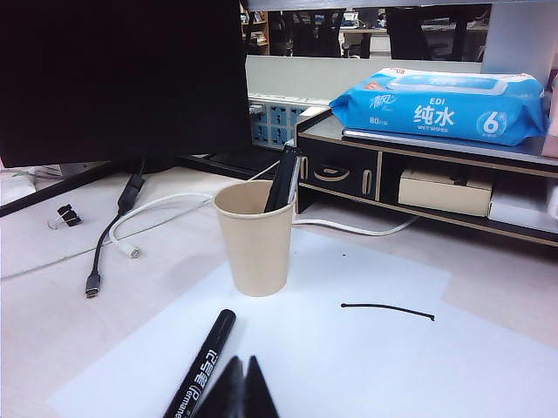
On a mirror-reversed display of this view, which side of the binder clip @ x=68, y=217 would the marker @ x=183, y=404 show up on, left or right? left
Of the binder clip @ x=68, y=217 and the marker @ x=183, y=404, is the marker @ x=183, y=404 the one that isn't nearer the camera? no
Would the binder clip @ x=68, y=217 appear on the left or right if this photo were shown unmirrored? left
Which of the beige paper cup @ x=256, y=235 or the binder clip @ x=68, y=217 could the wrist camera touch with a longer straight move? the binder clip
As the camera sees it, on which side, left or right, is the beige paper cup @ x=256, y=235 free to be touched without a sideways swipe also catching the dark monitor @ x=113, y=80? right
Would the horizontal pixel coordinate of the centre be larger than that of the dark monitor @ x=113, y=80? yes
